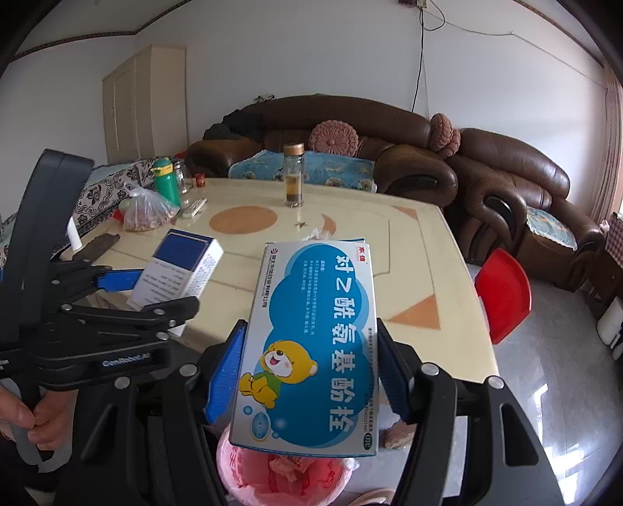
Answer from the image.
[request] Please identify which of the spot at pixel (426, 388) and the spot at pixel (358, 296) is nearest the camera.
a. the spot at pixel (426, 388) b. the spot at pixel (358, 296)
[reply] a
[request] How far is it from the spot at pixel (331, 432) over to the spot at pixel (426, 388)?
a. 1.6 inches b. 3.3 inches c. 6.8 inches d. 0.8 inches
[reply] a
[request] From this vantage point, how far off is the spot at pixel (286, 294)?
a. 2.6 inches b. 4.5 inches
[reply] b
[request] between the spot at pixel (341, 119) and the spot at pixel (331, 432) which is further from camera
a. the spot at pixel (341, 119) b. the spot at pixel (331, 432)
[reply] a
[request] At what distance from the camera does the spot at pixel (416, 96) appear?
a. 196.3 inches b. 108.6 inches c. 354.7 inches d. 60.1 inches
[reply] d
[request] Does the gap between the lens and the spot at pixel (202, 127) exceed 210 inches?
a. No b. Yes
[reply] a
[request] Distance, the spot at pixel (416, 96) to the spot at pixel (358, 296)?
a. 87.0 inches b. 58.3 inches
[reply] a
